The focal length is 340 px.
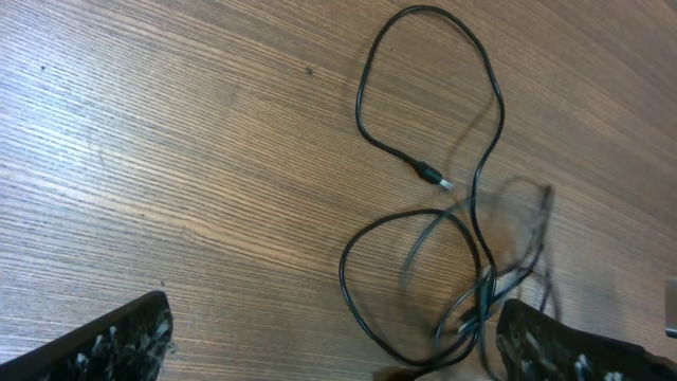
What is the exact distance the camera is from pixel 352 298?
244 millimetres

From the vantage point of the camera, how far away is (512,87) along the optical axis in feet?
0.976

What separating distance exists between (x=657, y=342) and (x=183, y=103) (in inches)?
20.29

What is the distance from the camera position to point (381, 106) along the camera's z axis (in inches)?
9.95

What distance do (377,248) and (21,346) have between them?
8.31 inches

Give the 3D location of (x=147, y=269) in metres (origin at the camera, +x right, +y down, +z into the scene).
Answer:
(-0.112, 0.045, 0.199)

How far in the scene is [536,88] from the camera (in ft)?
1.009

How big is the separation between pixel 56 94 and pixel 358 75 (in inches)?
7.12

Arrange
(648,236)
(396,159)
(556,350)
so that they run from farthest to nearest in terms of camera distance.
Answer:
(648,236), (396,159), (556,350)

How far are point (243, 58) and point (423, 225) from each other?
0.175 metres

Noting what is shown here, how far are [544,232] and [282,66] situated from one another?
267mm

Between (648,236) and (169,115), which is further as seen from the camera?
(648,236)

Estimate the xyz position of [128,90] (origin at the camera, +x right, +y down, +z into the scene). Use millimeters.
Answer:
(-122, -58, 196)

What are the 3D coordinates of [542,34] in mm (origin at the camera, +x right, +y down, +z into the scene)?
(185, -144, 310)

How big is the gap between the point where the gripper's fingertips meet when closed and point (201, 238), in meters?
0.141

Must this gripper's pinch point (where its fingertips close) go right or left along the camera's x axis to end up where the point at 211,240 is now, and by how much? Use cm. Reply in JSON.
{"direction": "left", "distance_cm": 7.8}

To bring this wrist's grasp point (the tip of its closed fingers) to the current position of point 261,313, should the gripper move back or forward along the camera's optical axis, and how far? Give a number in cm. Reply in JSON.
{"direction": "forward", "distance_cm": 12.6}

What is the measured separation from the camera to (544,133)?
31.0 centimetres

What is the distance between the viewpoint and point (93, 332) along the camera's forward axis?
6.8 centimetres

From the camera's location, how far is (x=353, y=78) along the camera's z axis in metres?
0.245

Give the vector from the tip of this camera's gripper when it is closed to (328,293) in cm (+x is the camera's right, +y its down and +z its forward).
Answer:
(-0.6, 3.7, 14.3)

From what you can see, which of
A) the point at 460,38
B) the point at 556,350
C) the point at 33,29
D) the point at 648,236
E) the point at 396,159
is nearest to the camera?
the point at 556,350

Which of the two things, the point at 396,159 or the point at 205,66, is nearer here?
the point at 205,66

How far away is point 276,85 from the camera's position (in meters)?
0.226

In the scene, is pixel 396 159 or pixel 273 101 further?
pixel 396 159

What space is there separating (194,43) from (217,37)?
0.58 inches

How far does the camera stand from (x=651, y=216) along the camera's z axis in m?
0.365
